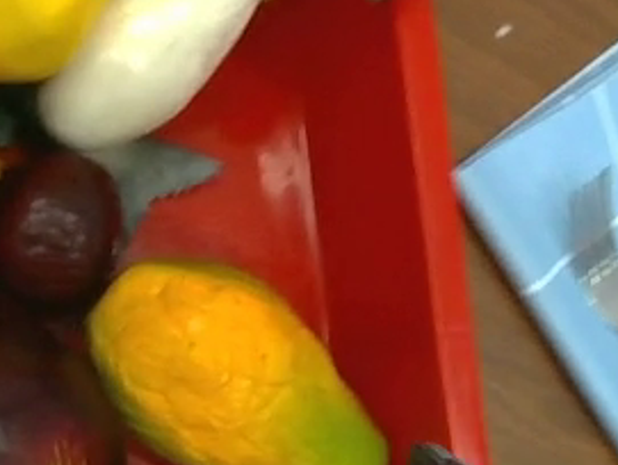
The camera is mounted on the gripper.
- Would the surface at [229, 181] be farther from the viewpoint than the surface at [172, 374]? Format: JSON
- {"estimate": true}
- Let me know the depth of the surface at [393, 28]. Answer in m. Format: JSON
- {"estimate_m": 0.284}
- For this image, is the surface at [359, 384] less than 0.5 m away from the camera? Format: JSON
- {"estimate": true}
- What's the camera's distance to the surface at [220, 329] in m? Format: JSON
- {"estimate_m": 0.259}
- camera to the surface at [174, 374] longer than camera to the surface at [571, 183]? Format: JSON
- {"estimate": false}
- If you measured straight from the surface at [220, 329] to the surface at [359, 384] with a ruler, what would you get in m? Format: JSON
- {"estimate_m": 0.075}
